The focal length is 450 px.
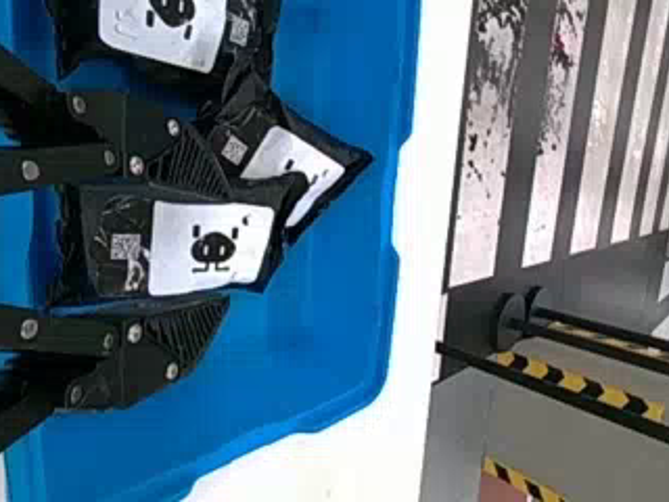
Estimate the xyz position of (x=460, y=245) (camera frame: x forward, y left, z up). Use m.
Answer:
(1.963, -0.560, 0.024)

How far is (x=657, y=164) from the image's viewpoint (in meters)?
4.187

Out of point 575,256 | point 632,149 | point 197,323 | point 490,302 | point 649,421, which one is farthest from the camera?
point 632,149

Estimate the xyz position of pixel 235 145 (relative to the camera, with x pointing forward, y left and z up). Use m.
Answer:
(0.276, 0.059, 0.063)

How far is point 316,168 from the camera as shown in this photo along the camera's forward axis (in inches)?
11.70

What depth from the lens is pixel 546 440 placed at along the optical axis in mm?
2235

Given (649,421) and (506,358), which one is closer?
(649,421)

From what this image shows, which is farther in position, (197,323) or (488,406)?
(488,406)

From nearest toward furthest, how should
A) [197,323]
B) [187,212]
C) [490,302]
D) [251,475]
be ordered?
[197,323] < [187,212] < [251,475] < [490,302]

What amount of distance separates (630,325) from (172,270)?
544.9 cm

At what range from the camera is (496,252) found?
2.198 metres

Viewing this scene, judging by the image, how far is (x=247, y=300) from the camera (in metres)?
0.355

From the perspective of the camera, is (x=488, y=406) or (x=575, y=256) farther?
(x=575, y=256)

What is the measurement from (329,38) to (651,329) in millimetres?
6658

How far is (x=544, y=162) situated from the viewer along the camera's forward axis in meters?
2.396

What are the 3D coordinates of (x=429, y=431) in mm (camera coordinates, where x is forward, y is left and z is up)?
(2074, -444, -843)

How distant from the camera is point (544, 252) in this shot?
8.562ft

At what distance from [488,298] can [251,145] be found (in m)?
2.139

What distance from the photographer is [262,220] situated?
0.903 feet

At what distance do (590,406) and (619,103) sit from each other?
103.34 inches

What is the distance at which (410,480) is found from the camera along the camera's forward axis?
0.553 m

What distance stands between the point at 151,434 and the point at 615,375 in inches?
97.85

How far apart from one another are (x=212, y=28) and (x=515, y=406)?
2.536m
